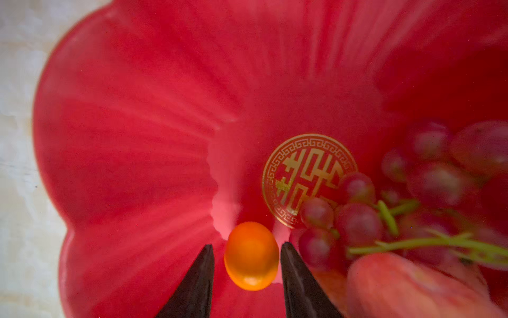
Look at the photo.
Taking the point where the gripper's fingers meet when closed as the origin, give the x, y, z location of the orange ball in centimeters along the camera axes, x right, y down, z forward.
(0.3, -0.2, -0.5)

